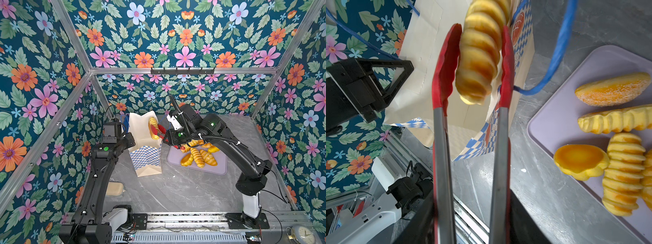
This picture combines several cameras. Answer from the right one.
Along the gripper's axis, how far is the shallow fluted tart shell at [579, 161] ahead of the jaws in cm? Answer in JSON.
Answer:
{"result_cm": 15.0}
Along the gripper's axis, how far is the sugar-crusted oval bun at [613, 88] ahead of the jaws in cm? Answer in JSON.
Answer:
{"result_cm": 19.4}
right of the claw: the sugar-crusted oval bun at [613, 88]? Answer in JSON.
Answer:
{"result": true}
